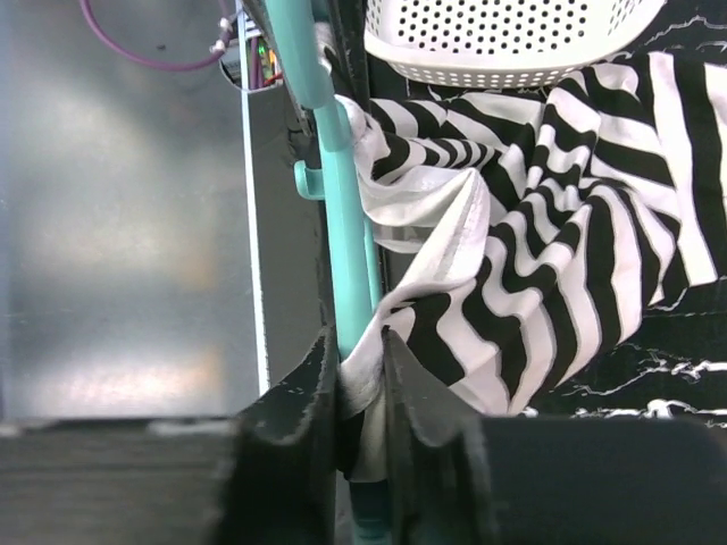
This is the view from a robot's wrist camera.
Would you say the spot at (x=349, y=468) sits under 20 cm away from the camera?
=> Yep
the depth at the spot at (x=90, y=343) in cm? Reply in plain English.
=> The spot at (x=90, y=343) appears at a camera distance of 46.9 cm.
The spot at (x=60, y=101) vs the spot at (x=412, y=418): how much deeper into the scene is the first in cm? Reply in plain English.
=> The range offset of the spot at (x=60, y=101) beyond the spot at (x=412, y=418) is 43.0 cm.
How far away from the viewer does the spot at (x=408, y=23) sit in cm? Reply in plain English.
=> In this image, the depth of the spot at (x=408, y=23) is roughly 41.6 cm.
